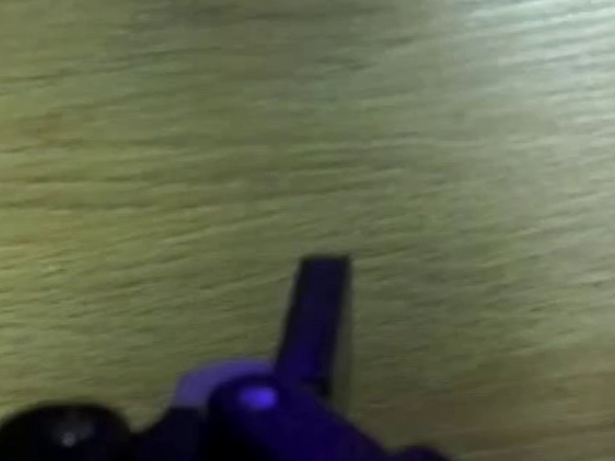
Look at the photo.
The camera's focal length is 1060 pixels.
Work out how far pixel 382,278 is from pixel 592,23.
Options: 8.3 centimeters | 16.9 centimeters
8.3 centimeters
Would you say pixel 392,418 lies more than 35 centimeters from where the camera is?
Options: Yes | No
No
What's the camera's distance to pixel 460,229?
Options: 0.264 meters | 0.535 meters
0.264 meters
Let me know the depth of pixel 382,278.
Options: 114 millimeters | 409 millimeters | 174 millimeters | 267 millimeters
267 millimeters
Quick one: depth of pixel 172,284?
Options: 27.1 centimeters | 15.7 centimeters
27.1 centimeters
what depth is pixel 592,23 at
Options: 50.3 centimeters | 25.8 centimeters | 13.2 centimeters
25.8 centimeters
